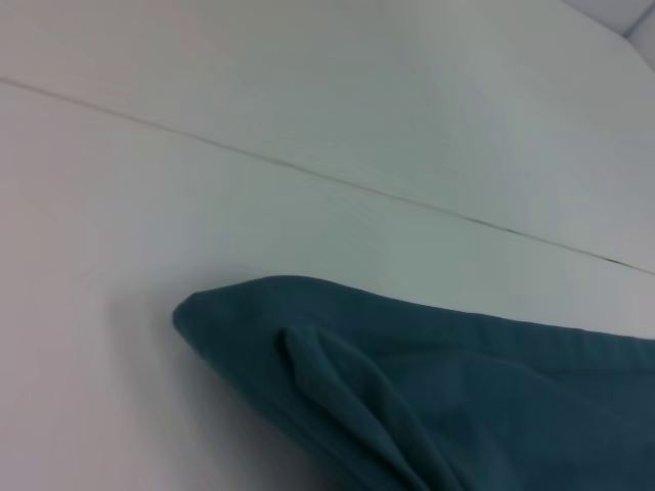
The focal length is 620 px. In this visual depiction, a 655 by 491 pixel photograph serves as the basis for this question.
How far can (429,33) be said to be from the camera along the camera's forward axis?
0.586 meters

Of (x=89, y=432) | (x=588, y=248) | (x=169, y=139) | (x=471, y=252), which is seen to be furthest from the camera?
(x=588, y=248)

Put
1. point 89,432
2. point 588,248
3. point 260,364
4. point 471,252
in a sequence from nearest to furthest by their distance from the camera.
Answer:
point 89,432 < point 260,364 < point 471,252 < point 588,248

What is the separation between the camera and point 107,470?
196 millimetres

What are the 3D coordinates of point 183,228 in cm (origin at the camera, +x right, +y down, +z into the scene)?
(-6.0, -0.9, 27.5)

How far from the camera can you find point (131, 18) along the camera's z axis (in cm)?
35.6

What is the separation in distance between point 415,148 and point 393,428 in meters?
0.229

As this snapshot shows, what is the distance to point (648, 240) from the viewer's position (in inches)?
21.26

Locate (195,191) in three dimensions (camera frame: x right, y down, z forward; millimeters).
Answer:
(-59, -27, 294)

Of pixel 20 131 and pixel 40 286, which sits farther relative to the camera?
pixel 20 131

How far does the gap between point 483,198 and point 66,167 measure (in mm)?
279

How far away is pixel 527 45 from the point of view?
723 millimetres

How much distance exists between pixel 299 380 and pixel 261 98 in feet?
0.623

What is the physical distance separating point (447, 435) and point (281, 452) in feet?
0.275

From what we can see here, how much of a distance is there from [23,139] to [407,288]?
193 mm

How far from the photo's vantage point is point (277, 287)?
275 millimetres

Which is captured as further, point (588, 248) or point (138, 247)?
point (588, 248)

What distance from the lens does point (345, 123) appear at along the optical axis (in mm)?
404

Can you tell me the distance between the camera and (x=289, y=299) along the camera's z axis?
0.275 m

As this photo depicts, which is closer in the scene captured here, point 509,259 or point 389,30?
point 509,259

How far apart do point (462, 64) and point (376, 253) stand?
31.5 centimetres

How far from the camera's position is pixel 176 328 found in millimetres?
237

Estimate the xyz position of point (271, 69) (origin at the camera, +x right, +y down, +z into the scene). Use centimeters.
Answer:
(-3.1, -11.6, 40.0)
